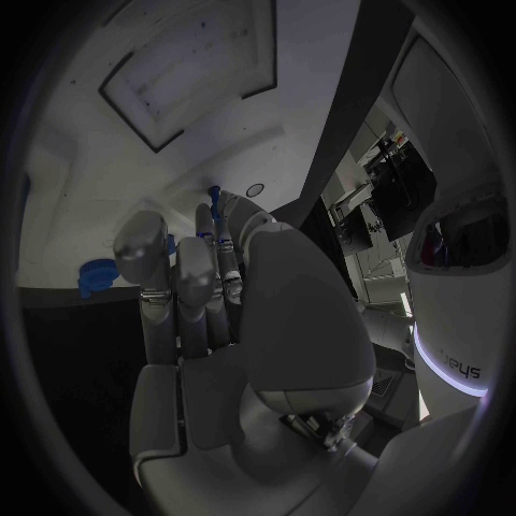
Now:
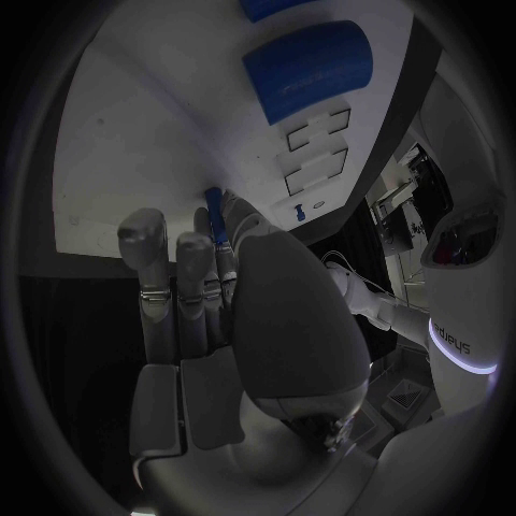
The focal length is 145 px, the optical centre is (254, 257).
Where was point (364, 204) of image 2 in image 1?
[321, 205]
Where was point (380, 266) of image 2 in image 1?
[340, 265]
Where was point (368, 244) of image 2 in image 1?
[326, 246]
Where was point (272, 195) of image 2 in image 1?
[150, 168]
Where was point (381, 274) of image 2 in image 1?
[341, 274]
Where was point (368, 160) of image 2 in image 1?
[333, 115]
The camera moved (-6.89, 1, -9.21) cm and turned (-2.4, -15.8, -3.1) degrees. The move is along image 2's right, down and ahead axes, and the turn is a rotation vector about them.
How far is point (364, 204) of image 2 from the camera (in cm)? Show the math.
Match in image 1: (321, 205)
Lens distortion: too large to triangulate
Depth by eye ≈ 123.1 cm
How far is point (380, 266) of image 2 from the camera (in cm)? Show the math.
Match in image 1: (340, 265)
Lens distortion: too large to triangulate
Depth by eye ≈ 112.6 cm
